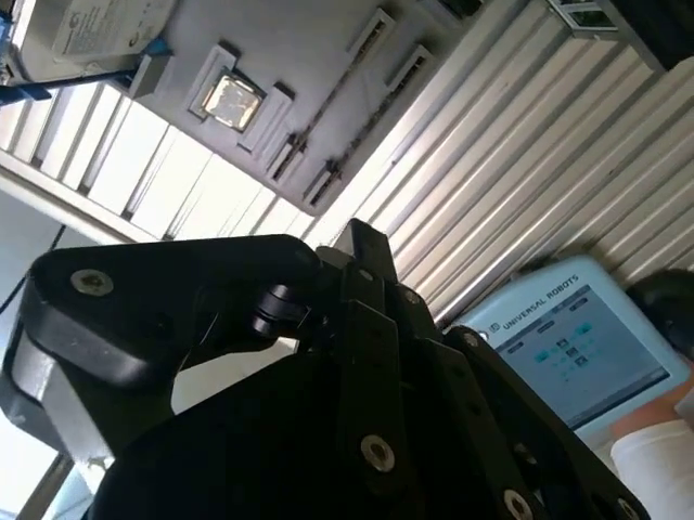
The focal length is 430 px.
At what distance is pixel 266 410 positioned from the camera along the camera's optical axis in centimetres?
7.1

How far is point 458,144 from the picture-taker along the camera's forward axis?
1.151ft

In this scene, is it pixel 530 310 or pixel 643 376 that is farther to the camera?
pixel 643 376

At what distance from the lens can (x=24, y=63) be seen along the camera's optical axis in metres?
0.186

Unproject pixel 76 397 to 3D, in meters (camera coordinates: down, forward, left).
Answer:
(0.021, 0.064, 0.041)

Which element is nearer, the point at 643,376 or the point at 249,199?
the point at 249,199

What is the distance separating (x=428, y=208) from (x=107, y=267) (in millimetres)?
325

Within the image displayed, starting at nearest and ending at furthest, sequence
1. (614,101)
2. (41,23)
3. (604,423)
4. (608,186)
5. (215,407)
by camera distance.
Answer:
(215,407), (41,23), (614,101), (608,186), (604,423)

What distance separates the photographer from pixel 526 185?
36.9 centimetres

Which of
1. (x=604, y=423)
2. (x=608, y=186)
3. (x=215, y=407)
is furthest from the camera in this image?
(x=604, y=423)

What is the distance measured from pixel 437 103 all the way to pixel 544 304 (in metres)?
0.205

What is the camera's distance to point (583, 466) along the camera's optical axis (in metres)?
0.083

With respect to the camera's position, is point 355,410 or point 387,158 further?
point 387,158

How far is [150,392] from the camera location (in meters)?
0.070

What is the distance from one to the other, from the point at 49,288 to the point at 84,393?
0.018 m

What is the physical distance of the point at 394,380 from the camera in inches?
3.15

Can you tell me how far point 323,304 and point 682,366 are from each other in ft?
1.536

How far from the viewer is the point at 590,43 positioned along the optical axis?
315mm

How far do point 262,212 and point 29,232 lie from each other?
219mm

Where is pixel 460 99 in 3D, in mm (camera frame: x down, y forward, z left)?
(-125, 333, -89)

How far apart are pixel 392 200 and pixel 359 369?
30.7 centimetres

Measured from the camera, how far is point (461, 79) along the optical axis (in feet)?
1.070

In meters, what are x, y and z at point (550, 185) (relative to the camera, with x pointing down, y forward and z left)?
(-0.064, 0.369, -0.177)
